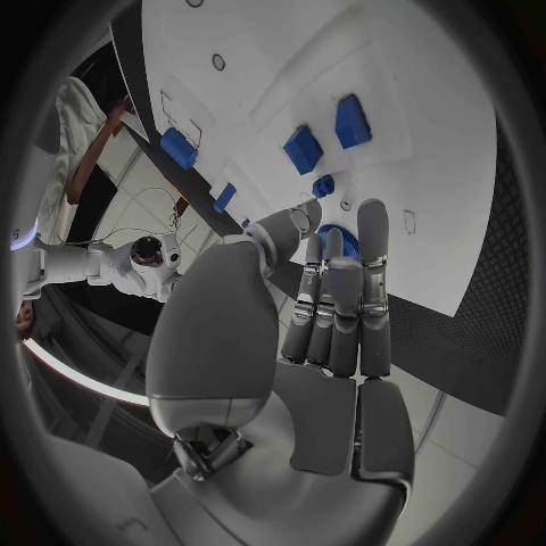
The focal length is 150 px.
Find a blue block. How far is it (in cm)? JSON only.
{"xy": [302, 148], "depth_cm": 8.3}
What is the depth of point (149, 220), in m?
1.156
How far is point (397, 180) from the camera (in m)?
0.074
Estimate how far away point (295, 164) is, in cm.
9.3
